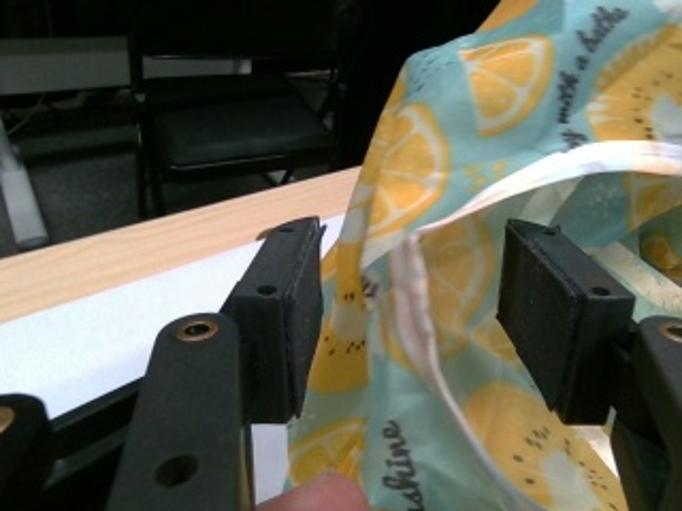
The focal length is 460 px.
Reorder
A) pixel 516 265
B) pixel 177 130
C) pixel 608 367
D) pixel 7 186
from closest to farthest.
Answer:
pixel 608 367, pixel 516 265, pixel 177 130, pixel 7 186

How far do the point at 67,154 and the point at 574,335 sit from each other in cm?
181.9

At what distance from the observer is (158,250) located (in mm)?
414

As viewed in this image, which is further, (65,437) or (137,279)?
(137,279)

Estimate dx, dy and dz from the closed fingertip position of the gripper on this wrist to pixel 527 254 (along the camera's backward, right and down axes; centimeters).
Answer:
(1.9, 1.8, -0.2)

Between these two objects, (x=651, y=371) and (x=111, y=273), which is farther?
(x=111, y=273)

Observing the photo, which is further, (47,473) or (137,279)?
(137,279)

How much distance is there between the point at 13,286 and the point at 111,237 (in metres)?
0.082

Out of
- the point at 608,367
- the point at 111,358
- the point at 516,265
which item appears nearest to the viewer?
the point at 608,367

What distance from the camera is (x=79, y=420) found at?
0.069 meters

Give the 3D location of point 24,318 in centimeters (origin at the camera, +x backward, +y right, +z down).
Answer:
(-32.7, -21.1, 4.2)

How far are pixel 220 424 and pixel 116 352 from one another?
29.2 centimetres

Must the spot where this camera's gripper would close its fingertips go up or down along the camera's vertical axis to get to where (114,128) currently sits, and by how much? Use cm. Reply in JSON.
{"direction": "up", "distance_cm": 46.3}

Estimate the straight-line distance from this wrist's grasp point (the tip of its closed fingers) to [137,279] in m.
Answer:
0.307

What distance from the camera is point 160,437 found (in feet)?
0.183

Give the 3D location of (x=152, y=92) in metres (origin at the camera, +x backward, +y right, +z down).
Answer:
(-1.074, -0.419, -0.366)

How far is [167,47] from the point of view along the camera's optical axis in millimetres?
813

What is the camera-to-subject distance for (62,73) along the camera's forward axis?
54.48 inches

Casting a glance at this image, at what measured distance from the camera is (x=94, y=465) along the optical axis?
0.217ft

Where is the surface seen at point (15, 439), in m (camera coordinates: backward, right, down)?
(-0.059, -0.039, 0.022)

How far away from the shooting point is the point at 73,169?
1.538 meters

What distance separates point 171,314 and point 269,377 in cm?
28.3

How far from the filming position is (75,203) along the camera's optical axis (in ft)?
4.655

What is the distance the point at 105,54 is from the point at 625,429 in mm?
1630

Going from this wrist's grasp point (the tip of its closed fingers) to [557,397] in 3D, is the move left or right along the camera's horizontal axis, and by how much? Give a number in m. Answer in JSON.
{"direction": "right", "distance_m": 0.019}

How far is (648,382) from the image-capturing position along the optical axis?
0.210ft

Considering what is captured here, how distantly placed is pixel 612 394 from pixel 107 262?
40.0cm
